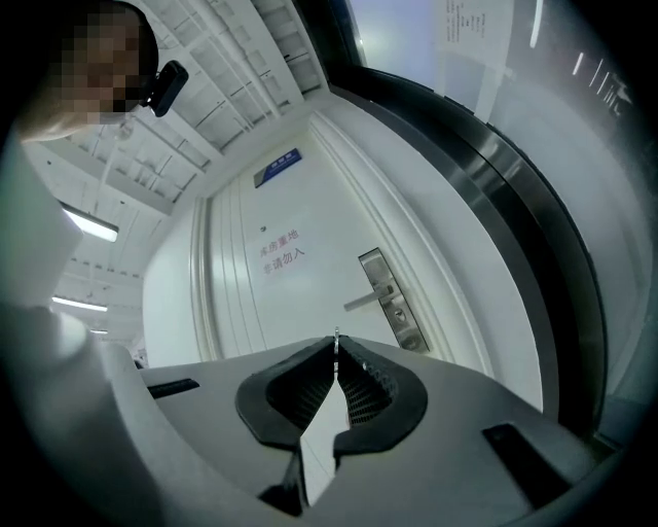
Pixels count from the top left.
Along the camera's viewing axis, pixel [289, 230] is 58.2 cm out.
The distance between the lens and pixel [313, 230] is 54.8 cm.
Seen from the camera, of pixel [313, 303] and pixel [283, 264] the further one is pixel [283, 264].
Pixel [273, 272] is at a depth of 55.3 cm.
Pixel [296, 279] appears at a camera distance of 51.7 cm.
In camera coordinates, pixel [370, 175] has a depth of 47.9 cm.
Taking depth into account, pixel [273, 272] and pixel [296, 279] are 10.3 cm apart.
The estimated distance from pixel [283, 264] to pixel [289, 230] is 13.6 cm.
